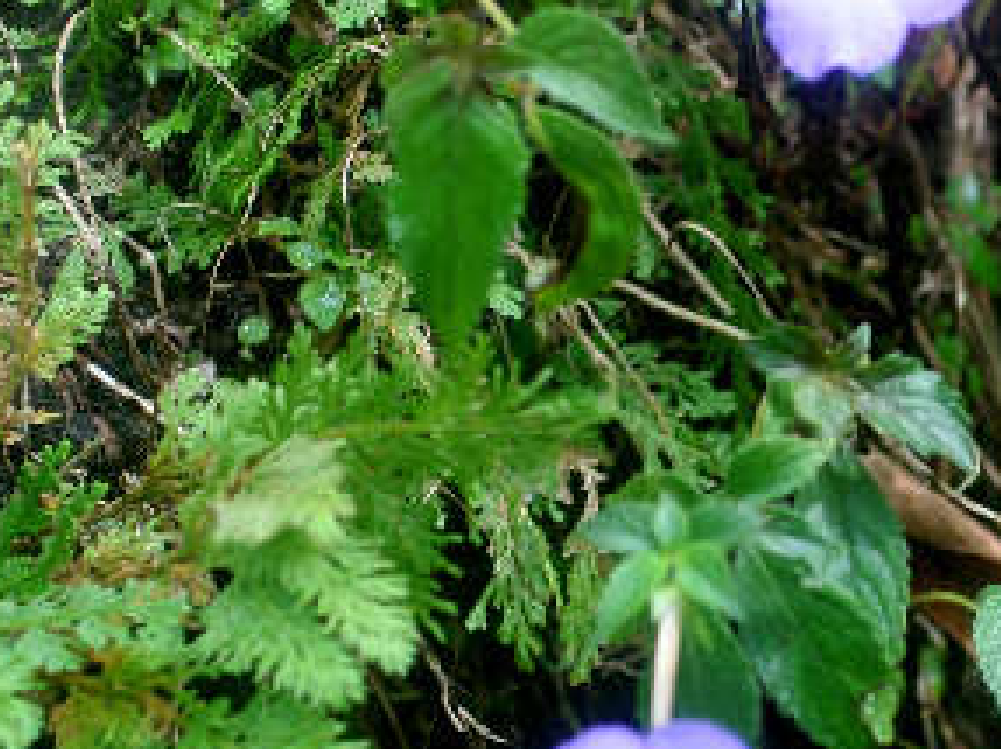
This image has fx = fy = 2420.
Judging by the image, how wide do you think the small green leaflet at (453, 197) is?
The span of the small green leaflet at (453, 197) from edge to edge is 1.9 cm.
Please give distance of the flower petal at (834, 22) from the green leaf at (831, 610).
The green leaf at (831, 610) lies at a distance from the flower petal at (834, 22) of about 8.8 cm.
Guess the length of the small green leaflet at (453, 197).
The maximum extent of the small green leaflet at (453, 197) is roughly 3.9 cm.
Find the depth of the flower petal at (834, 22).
The camera sees the flower petal at (834, 22) at a depth of 36.2 cm.
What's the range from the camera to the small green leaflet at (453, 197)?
Relative to the camera, the small green leaflet at (453, 197) sits at a depth of 34.3 cm.
